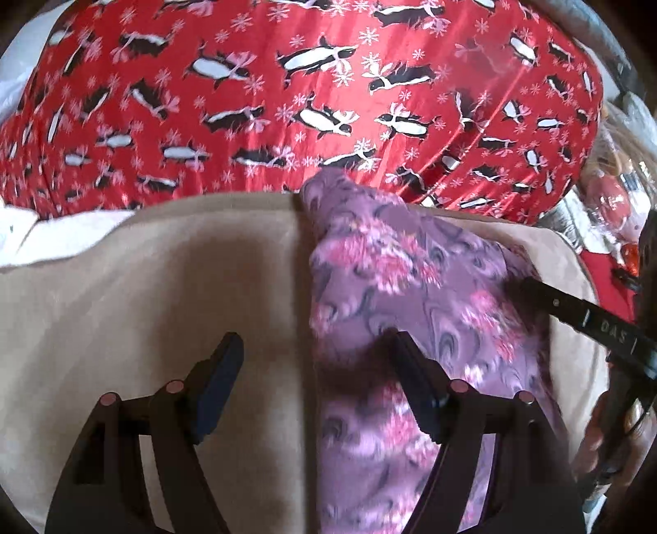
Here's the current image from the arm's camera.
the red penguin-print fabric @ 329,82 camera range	17.4 centimeters
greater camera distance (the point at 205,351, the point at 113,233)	the point at 113,233
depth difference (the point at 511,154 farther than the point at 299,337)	6.1 centimeters
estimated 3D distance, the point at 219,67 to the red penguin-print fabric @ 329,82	9.5 centimeters
